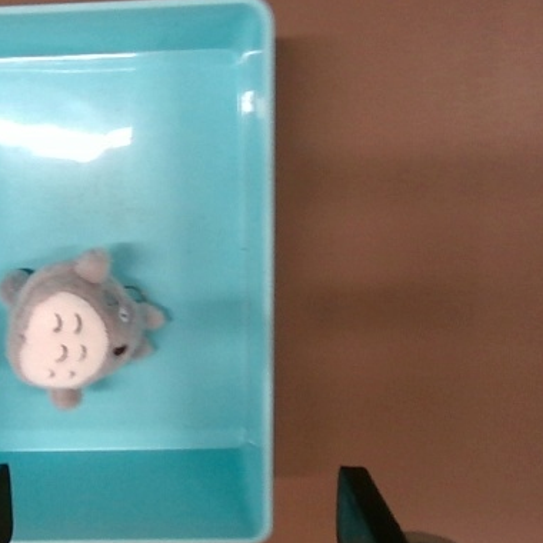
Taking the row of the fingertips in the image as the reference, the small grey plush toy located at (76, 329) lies above it.
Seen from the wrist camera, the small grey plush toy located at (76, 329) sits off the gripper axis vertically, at 20 millimeters up.
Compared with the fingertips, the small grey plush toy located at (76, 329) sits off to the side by 74 millimeters to the left.
